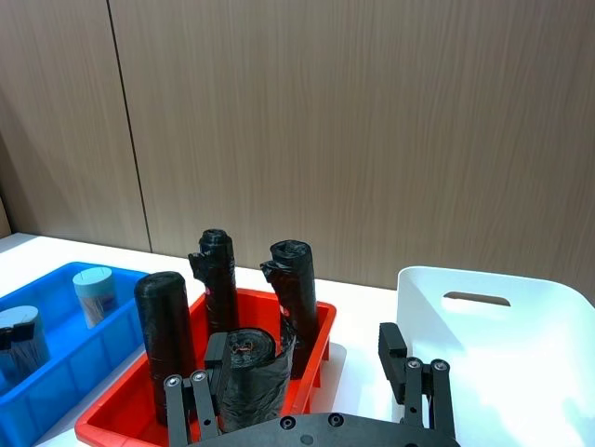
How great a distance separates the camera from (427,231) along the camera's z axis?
22.84 inches

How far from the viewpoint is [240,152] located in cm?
62.7

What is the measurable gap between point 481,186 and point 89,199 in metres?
0.744

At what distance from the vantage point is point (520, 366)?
17.50 inches

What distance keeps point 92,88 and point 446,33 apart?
1.973 ft

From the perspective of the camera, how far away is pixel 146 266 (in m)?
0.716

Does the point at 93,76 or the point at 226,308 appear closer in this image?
the point at 226,308

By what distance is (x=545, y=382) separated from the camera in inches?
16.56

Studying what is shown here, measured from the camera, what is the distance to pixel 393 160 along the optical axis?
556 mm

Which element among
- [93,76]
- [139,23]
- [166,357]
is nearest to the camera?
[166,357]

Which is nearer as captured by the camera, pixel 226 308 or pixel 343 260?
pixel 226 308

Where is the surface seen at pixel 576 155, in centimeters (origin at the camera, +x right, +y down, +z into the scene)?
(37.5, -9.2, 48.3)

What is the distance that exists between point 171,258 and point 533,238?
644mm

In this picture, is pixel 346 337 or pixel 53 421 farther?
pixel 346 337

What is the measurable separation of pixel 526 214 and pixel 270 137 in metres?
0.406

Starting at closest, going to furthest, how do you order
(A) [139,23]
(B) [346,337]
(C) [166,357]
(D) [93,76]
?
(C) [166,357], (B) [346,337], (A) [139,23], (D) [93,76]

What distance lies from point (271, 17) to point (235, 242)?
384 mm

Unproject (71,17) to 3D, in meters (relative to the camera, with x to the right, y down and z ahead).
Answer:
(-0.387, -0.356, 0.625)

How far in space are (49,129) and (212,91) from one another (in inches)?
14.89

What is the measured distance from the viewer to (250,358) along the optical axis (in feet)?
0.791

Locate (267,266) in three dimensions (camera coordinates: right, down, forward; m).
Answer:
(-0.030, 0.046, 0.394)

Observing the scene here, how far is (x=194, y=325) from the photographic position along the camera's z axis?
1.488 ft

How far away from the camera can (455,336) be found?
0.470 meters
